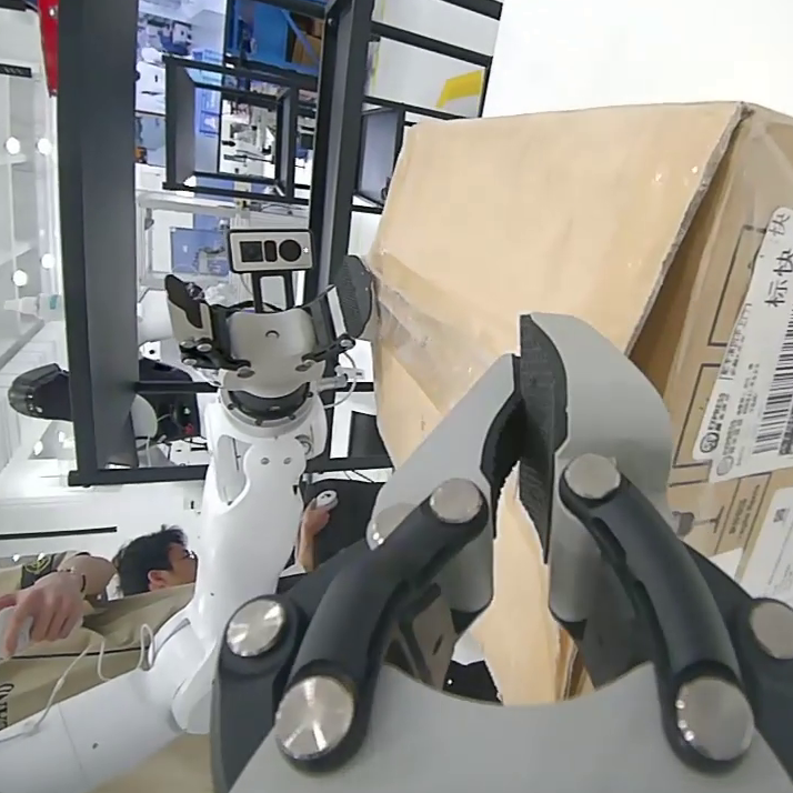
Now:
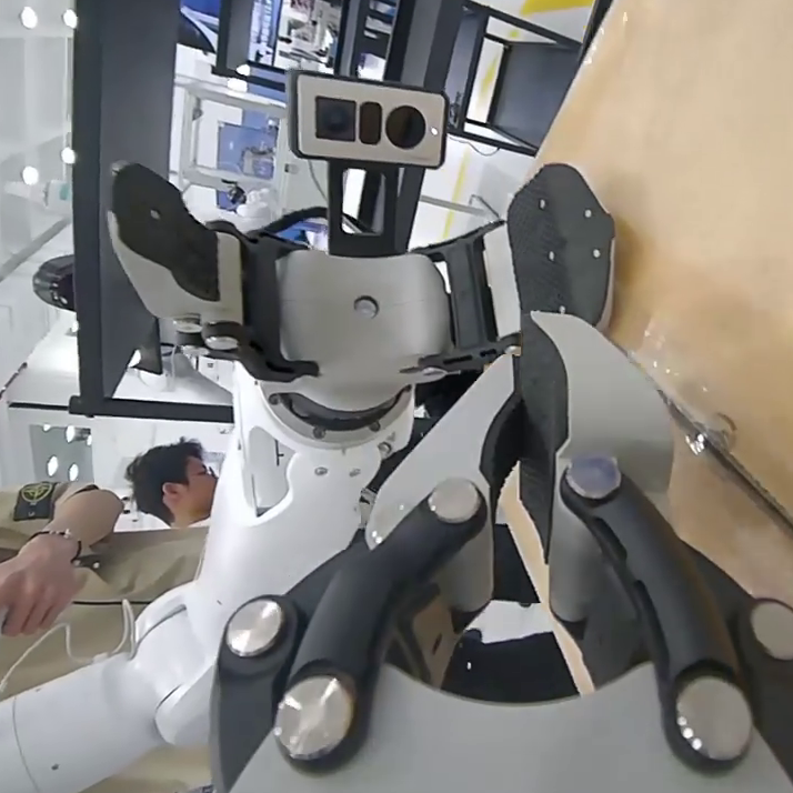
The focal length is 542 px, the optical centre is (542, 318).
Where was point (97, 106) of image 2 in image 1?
[80, 227]
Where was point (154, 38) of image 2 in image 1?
[118, 158]
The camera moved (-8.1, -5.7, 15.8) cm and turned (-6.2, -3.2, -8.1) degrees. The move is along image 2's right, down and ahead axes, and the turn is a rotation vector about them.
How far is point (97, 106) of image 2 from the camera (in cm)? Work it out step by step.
Same point in image 1: (80, 227)
Lens distortion: too large to triangulate
Estimated depth ≈ 49.7 cm
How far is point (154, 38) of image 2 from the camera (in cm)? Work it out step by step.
Same point in image 1: (118, 158)
Lens distortion: too large to triangulate
Estimated depth ≈ 62.3 cm
